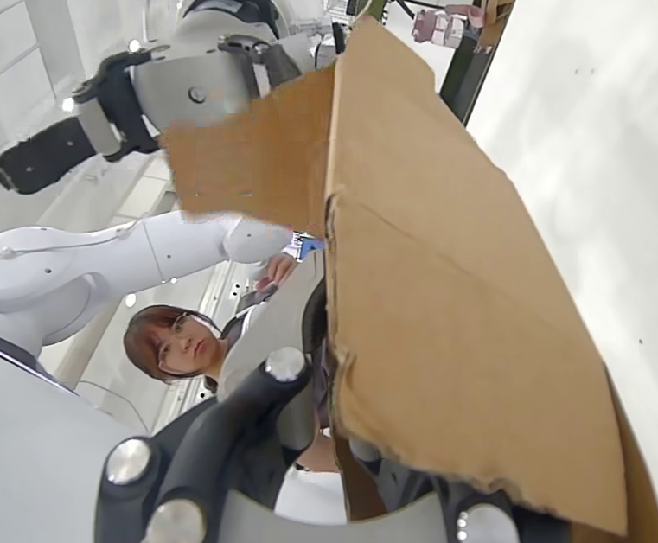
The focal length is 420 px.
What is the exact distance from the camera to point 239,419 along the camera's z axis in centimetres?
7.5

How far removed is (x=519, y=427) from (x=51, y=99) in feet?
18.20

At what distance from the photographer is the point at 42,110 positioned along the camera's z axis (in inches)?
167.17

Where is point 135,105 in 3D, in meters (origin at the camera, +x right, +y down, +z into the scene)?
(-0.094, -0.081, 0.196)

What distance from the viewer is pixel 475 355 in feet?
0.25

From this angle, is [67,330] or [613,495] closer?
[613,495]

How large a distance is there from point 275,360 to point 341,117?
5.9 centimetres

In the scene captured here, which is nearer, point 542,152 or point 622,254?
point 622,254

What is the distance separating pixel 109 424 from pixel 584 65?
533 mm

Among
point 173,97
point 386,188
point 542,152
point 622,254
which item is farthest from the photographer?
point 542,152

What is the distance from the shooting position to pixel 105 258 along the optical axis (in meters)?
0.48

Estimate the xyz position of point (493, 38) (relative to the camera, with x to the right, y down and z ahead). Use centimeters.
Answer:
(33.8, -48.7, 79.3)

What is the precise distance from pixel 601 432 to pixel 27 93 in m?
5.37

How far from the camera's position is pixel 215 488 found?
65 mm

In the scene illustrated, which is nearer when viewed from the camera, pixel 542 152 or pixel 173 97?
pixel 173 97

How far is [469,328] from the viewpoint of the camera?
3.14 inches

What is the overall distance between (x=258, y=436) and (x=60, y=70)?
562.4 centimetres

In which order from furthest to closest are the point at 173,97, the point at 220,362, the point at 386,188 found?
the point at 220,362 → the point at 173,97 → the point at 386,188

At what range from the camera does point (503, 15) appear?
28.57 inches

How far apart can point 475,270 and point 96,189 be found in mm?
5718

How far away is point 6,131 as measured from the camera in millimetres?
3962

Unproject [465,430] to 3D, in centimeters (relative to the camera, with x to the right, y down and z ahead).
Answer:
(2.3, 2.6, 6.9)

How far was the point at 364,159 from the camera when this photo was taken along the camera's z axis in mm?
92
